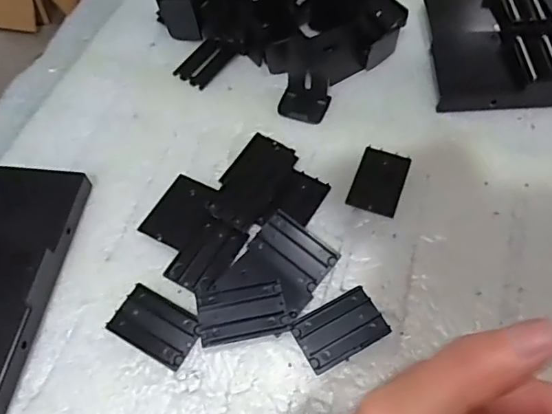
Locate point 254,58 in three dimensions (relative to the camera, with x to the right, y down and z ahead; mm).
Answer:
(-19, -130, 457)

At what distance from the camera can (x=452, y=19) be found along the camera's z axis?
0.467 meters

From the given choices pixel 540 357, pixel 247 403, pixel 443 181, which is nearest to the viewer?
pixel 540 357

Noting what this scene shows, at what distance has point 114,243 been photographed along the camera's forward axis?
0.364m

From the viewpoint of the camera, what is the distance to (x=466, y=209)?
378 millimetres

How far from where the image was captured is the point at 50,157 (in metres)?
0.404

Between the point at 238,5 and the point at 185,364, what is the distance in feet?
1.001

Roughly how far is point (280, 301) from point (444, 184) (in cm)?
15.5

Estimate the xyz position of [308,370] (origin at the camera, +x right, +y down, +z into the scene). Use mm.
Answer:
(20, 100, 318)

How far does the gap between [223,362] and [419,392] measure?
19.4cm

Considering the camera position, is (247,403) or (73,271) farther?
(73,271)

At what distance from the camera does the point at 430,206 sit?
0.378 meters

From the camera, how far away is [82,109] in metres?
0.429

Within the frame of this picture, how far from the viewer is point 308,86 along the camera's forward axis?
0.421 metres

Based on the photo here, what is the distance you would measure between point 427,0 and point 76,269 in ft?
1.250

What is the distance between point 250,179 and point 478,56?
223 mm

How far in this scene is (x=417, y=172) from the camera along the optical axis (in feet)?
1.291

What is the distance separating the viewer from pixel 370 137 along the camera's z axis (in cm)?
41.1

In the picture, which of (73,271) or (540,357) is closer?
(540,357)

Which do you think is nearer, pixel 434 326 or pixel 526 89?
pixel 434 326

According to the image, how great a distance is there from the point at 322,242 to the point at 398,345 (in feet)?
0.276

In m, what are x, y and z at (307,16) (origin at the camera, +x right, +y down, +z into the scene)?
(0.028, -0.171, 0.466)

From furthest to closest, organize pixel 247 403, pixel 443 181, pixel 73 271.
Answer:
1. pixel 443 181
2. pixel 73 271
3. pixel 247 403
